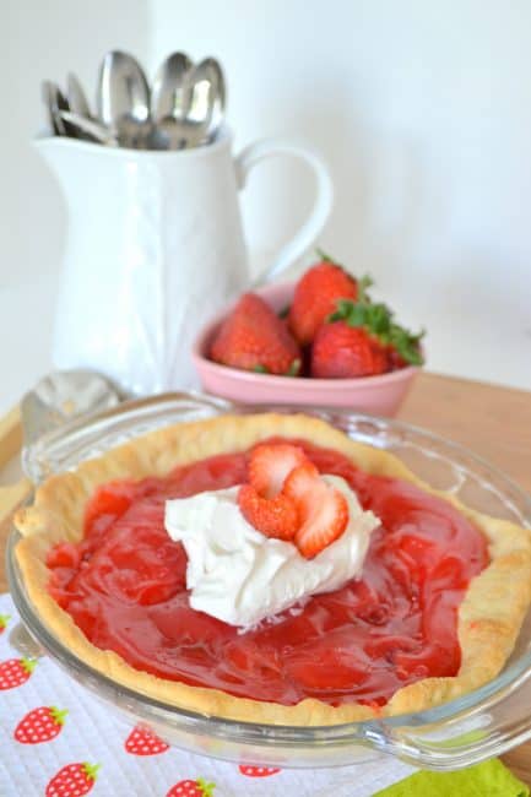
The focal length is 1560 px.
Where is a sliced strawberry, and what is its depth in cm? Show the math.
Pixel: (315, 510)
Opposite edges: (307, 464), (324, 547)
Apparent span = sqrt((324 - 307)**2 + (547 - 464)**2) = 85 px
Real span ~ 4.1 cm
Distance from the camera = focal length * real span / apparent span = 1560 * 4.1 / 85 = 75.2 cm
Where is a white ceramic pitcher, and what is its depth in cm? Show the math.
Pixel: (156, 251)
Opposite edges: (68, 367), (271, 139)
Apparent span = sqrt((271 - 68)**2 + (367 - 139)**2) = 305 px
Real span ~ 18.0 cm
Distance from the camera = focal length * real span / apparent span = 1560 * 18.0 / 305 = 92.1 cm
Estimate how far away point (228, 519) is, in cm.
74.9
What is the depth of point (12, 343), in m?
1.108
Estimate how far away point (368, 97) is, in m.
1.126
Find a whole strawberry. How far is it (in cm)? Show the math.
Pixel: (362, 342)
Opposite edges: (312, 347), (421, 336)
Apparent span = sqrt((421 - 312)**2 + (347 - 336)**2) = 110 px
Real span ~ 6.2 cm
Distance from the camera = focal length * real span / apparent span = 1560 * 6.2 / 110 = 87.9 cm
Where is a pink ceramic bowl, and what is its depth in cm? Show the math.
Pixel: (293, 386)
Opposite edges: (193, 354), (401, 399)
Apparent span = sqrt((401 - 193)**2 + (399 - 354)**2) = 213 px
Real span ~ 12.0 cm
Distance from the camera = focal length * real span / apparent span = 1560 * 12.0 / 213 = 87.9 cm
